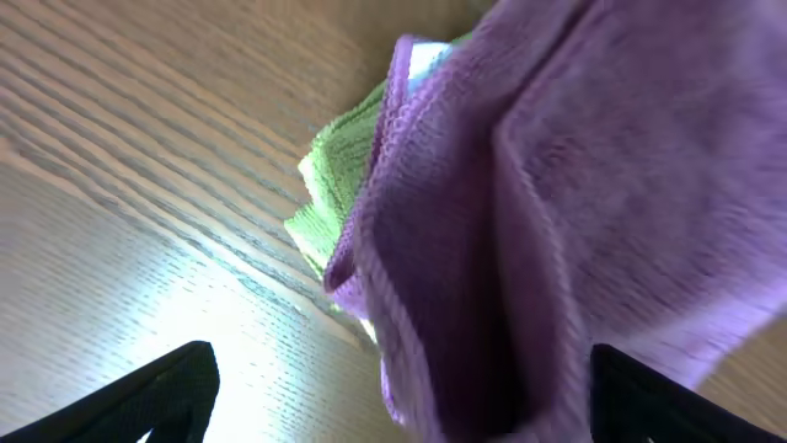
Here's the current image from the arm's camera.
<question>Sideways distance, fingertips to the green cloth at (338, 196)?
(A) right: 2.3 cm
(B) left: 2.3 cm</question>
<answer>B</answer>
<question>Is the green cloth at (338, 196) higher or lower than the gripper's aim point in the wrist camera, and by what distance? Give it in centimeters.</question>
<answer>Up: 1.0 cm</answer>
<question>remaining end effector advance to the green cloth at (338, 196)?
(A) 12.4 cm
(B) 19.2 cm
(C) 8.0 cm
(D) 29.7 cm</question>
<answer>C</answer>
